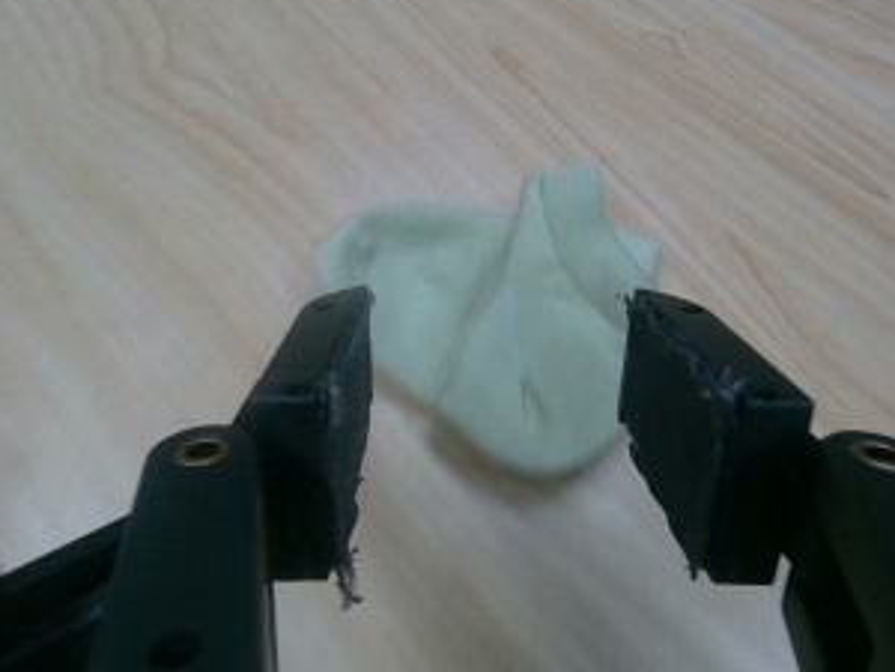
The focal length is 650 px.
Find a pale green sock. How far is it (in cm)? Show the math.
Location: (499, 288)
Endpoints: (434, 203), (616, 429)
Apparent size = √((616 - 434)² + (429 - 203)²) = 290 px
Actual size ≈ 9.3 cm
Depth = focal length · actual size / apparent size = 650 · 9.3 / 290 = 20.8 cm
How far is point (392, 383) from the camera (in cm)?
18.8
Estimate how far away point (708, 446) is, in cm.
7.5
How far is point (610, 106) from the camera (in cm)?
24.4
